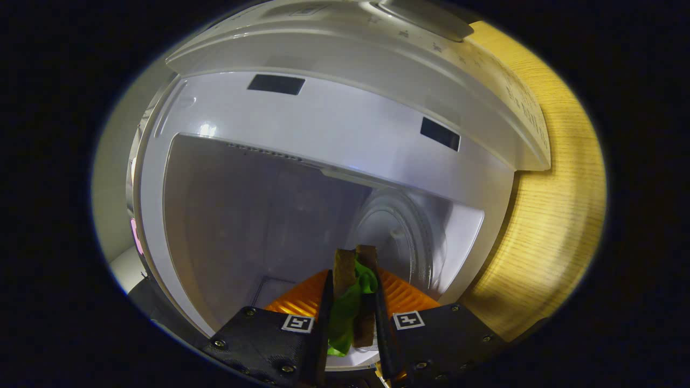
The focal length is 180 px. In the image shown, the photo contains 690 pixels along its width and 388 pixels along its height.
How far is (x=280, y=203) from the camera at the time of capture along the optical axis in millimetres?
350

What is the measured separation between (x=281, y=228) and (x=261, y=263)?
0.131 meters

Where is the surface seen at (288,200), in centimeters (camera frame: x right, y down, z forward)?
(-12.8, -0.2, 35.0)

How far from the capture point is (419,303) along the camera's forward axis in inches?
3.04

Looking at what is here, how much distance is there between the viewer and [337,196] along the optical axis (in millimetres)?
354

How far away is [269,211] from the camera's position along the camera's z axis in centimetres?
35.1

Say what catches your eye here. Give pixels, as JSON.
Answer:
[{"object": "glass turntable", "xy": [401, 237]}, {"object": "microwave", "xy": [335, 134]}, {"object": "sandwich", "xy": [353, 293]}]

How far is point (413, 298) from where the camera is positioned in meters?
0.083

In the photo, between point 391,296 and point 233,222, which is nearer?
point 391,296

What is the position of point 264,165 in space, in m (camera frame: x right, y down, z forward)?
(-0.175, -0.083, 0.326)

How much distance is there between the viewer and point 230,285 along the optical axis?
0.368 m

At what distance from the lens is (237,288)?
0.374 metres

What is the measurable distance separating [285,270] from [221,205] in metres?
0.239

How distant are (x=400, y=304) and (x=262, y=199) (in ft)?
1.138

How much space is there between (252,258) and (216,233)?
0.382ft

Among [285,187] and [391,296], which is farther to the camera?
[285,187]

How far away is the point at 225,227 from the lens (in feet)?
1.128
